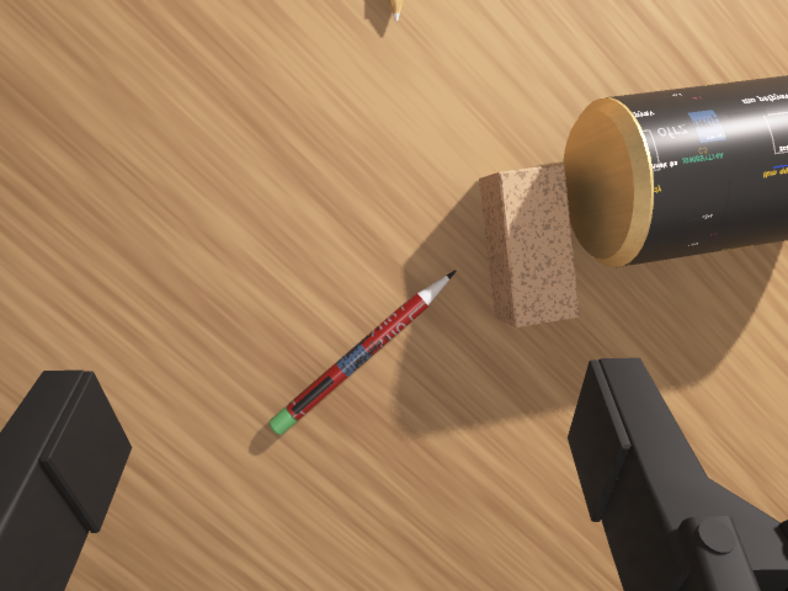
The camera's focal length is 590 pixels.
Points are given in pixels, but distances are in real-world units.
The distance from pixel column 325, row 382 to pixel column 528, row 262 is 9.9cm.
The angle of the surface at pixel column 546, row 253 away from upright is 90 deg.
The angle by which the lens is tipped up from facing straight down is 10 deg.
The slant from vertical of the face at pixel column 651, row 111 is 45 deg.
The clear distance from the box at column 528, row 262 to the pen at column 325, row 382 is 1.6cm.
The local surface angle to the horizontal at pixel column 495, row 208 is 90 deg.
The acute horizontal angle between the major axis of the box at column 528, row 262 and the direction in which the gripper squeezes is 83 deg.
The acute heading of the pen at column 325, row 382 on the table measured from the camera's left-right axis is 40 deg.
